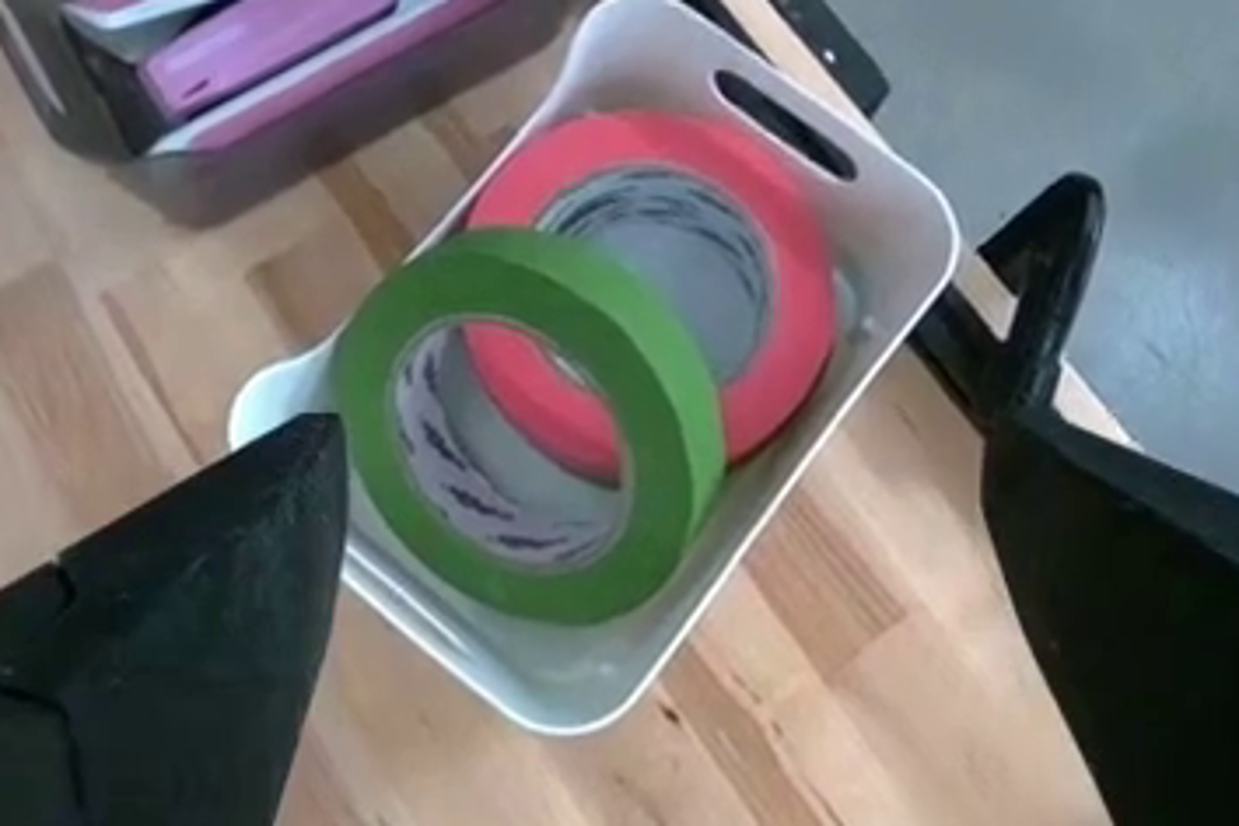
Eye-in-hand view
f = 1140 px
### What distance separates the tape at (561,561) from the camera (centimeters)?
Close to 34.5 centimeters.

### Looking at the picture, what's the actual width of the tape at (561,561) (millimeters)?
Approximately 117 millimeters.

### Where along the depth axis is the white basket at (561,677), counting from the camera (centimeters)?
33.3 centimeters from the camera.

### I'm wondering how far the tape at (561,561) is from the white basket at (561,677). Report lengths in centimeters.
Just about 3.3 centimeters.

